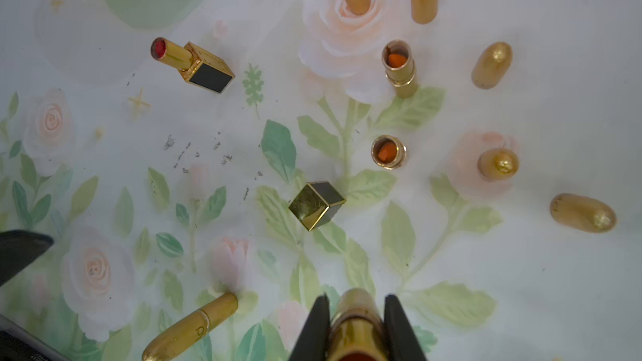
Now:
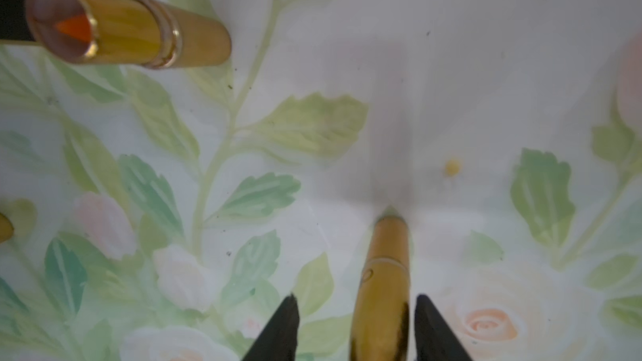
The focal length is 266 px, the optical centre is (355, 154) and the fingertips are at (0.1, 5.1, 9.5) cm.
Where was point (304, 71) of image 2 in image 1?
[457, 269]
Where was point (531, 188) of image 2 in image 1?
out of view
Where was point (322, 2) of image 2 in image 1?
[476, 235]
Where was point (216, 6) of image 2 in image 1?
[412, 222]
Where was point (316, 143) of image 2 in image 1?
[455, 315]
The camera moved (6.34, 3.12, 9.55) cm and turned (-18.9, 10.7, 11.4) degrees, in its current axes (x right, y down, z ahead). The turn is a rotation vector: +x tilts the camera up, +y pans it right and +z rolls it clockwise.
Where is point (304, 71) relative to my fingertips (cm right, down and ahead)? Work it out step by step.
In image 1: (457, 269)
Lens distortion: small
With the camera's turn undone = (457, 269) rotated by (18.9, -10.7, -11.4) degrees = (408, 157)
Disparity in x = 408 - 304 = 104 px
Pixels from centre = 408 - 355 = 53 px
Depth = (focal length * move right - pixels from centre * move ahead) / disparity = (266 * 6.34 - 53 * 9.55) / 104 = (1686.44 - 506.15) / 104 = 1180.29 / 104 = 11.3 cm
Right of the camera ≈ -2.2 cm
Down from the camera ≈ -3.3 cm
Offset = (right, down, depth) - fingertips = (-2.2, -3.3, 11.3) - (0.1, 5.1, 9.5) = (-2.3, -8.4, 1.8) cm
Is that point where the fingertips would close? no
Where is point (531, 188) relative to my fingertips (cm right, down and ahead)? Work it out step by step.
In image 1: out of view, so can't triangulate
Estimated depth ≈ 12.7 cm
Right of the camera = (x - centre x) * depth / focal length = (531 - 355) * 12.7 / 266 = 8.4 cm
Down from the camera = (y - centre y) * depth / focal length = (188 - 154) * 12.7 / 266 = 1.6 cm
Offset = (right, down, depth) - fingertips = (8.4, 1.6, 12.7) - (0.1, 5.1, 9.5) = (8.3, -3.5, 3.2) cm
Is that point where the fingertips would close? no
